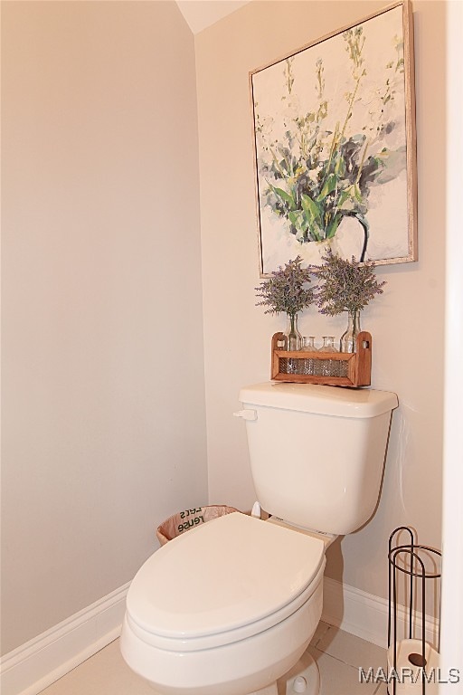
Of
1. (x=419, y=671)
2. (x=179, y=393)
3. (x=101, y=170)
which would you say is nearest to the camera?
(x=419, y=671)

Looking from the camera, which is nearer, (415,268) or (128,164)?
(415,268)

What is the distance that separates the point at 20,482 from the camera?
122cm

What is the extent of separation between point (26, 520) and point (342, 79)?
5.19 ft

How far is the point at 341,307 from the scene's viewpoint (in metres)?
1.33

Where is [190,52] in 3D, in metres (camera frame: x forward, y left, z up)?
(1.73, 0.16, 1.15)

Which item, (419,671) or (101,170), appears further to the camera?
(101,170)

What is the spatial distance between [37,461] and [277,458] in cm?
69

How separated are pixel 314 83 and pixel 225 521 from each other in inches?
53.3

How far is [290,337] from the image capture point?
1.48 m

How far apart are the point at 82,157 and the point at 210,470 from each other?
4.05ft

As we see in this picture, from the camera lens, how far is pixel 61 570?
1.32m

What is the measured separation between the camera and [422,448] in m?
1.27

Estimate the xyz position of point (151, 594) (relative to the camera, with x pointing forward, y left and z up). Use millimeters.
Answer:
(927, 167, -515)

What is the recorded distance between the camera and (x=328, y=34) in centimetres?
134

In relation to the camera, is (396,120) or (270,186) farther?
(270,186)

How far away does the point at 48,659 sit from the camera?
1.27 m

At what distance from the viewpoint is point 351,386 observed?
132 cm

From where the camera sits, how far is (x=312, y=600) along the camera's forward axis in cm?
97

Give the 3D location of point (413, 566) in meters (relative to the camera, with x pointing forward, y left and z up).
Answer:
(1.31, -0.54, -0.65)

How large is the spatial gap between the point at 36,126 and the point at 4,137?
0.11 meters

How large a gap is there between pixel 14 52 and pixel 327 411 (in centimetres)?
128

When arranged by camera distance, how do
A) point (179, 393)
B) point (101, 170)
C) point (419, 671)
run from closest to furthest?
point (419, 671), point (101, 170), point (179, 393)
